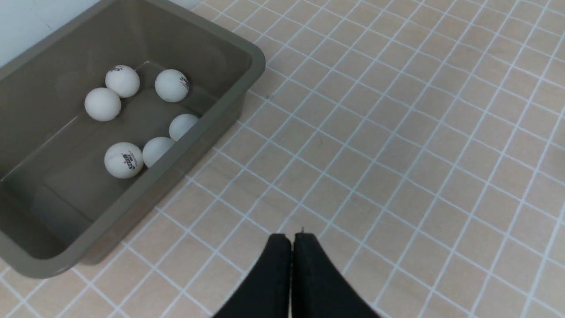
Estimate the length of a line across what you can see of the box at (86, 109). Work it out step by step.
True size ~ 21.8 cm
Opposite edges: (26, 50), (169, 191)
Apparent size = sqrt((169 - 26)**2 + (191 - 50)**2) = 201 px
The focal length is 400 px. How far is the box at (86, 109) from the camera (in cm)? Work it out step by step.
Depth = focal length * true size / apparent size = 400 * 21.8 / 201 = 43.4 cm
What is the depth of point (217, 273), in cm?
39.4
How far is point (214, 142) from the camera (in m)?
0.465
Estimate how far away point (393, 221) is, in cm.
42.9
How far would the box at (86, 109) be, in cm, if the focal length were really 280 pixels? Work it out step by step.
Depth = focal length * true size / apparent size = 280 * 21.8 / 201 = 30.4 cm
